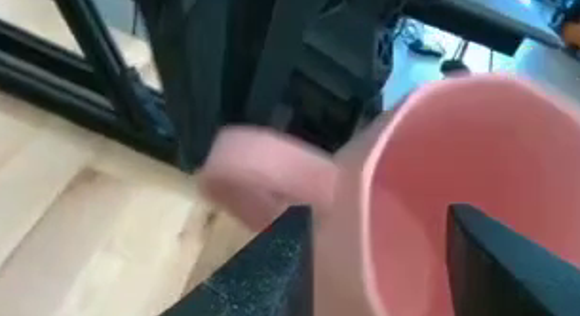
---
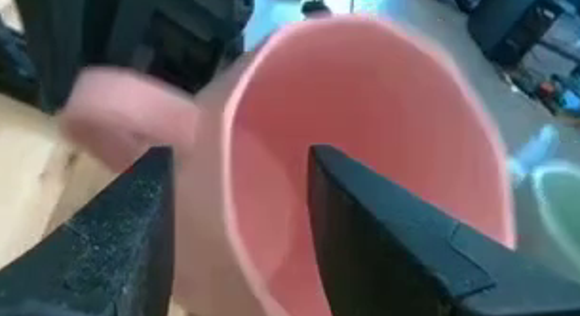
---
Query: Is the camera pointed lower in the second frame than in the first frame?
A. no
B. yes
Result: B. yes
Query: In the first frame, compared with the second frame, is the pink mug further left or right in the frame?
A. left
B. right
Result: B. right
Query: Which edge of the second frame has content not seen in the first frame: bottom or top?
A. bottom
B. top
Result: A. bottom
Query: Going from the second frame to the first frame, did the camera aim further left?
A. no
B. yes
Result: B. yes
